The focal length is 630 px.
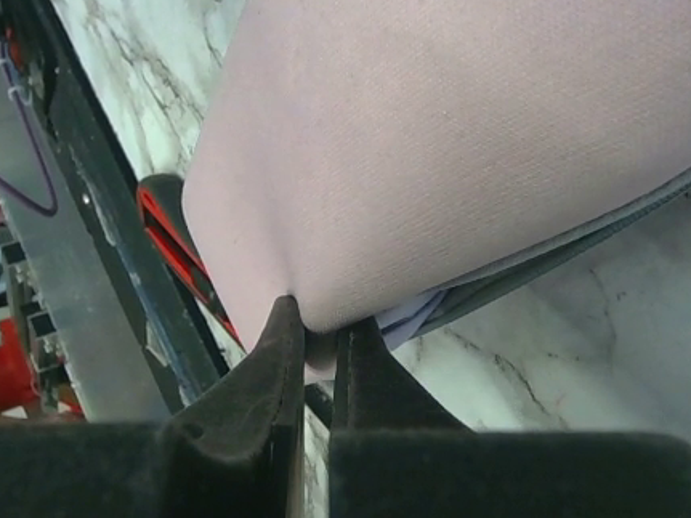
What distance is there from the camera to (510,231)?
9.8cm

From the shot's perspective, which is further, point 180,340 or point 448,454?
point 180,340

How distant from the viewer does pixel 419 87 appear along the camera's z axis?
0.09 meters

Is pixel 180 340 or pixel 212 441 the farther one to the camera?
pixel 180 340

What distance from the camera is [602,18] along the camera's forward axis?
7.4 cm

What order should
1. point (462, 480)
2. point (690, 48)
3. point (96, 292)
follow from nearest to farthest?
point (462, 480)
point (690, 48)
point (96, 292)

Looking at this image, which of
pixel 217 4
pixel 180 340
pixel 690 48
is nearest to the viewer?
pixel 690 48

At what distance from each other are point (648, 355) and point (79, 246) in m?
0.53

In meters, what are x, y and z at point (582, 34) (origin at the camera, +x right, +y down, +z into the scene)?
(0.029, -0.028, 0.076)

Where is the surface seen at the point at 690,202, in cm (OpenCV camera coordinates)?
(6.5, -1.0, 11.5)

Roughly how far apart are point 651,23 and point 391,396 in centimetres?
5.8

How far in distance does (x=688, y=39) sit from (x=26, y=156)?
0.69 meters

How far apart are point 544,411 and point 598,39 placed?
0.11m

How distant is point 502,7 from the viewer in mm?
80

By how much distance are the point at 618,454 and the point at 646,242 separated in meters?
0.10

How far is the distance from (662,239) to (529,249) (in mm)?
38

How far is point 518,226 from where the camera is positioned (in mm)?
96

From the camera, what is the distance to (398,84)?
96 mm

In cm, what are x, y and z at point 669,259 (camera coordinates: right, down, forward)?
(6.4, 0.0, 12.2)

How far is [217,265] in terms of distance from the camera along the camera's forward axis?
0.17 meters

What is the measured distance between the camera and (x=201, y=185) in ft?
0.56

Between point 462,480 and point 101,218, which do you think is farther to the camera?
point 101,218

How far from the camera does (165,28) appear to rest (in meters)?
0.28
